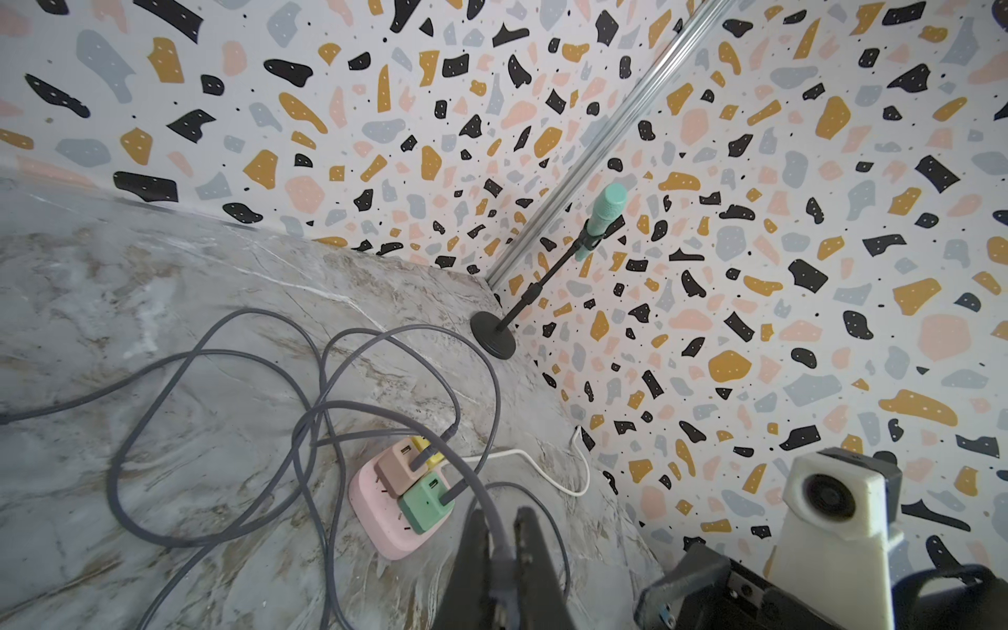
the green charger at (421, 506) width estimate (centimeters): 5
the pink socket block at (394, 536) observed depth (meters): 0.35
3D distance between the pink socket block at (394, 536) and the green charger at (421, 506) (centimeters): 4
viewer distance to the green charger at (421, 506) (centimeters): 35
